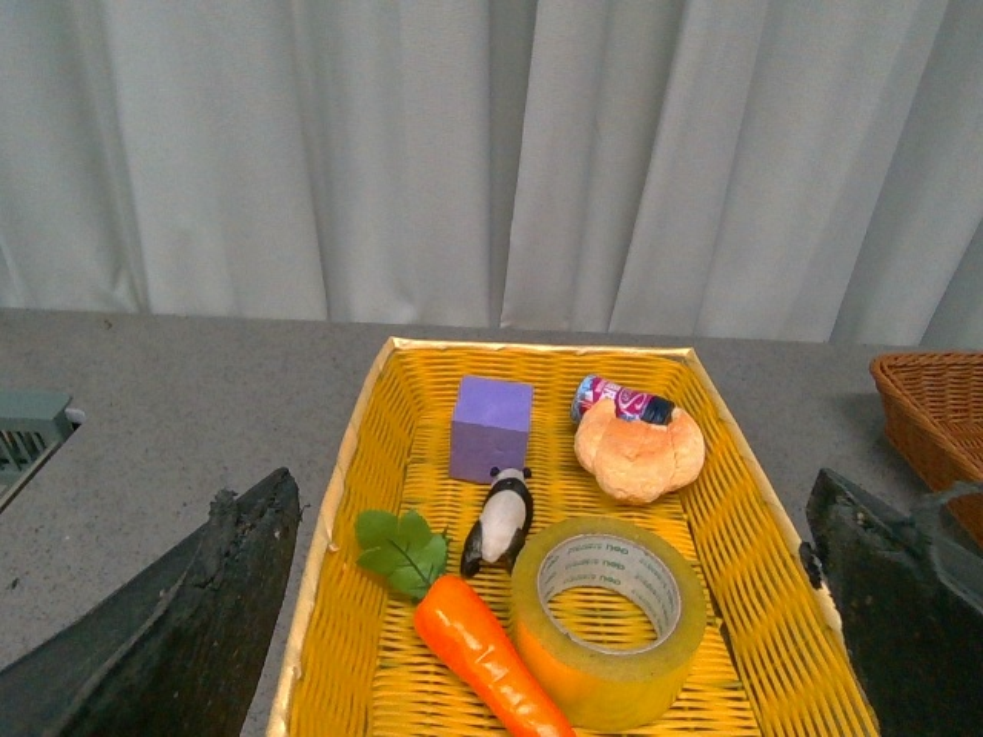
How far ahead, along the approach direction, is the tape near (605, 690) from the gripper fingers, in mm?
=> Around 111 mm to go.
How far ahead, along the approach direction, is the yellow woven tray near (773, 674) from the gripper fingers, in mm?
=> Around 136 mm to go.
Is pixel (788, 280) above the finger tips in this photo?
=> Yes.
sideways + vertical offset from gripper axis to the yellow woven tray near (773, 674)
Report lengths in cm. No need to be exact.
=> Shift 15 cm to the right and 25 cm down.
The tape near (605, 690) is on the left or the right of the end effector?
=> The answer is right.
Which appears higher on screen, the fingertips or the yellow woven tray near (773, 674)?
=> In the frame, the fingertips appear higher than the yellow woven tray near (773, 674).
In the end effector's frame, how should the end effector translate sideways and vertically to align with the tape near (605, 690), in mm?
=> Aligning the claw with the tape near (605, 690) in the gripper frame takes 49 mm to the right and 227 mm down.
